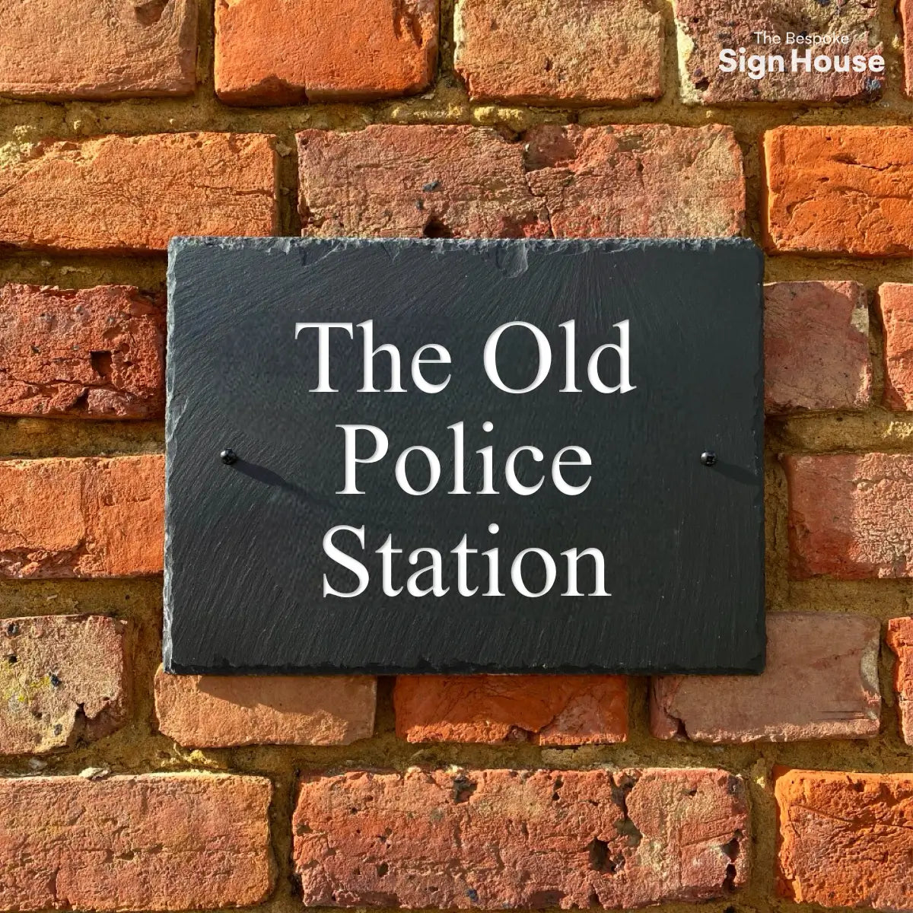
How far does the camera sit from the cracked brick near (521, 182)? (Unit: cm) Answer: 67.0cm
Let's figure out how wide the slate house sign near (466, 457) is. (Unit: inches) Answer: 11.2in
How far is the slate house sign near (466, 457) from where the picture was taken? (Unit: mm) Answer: 646mm
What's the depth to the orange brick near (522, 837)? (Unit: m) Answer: 0.651m
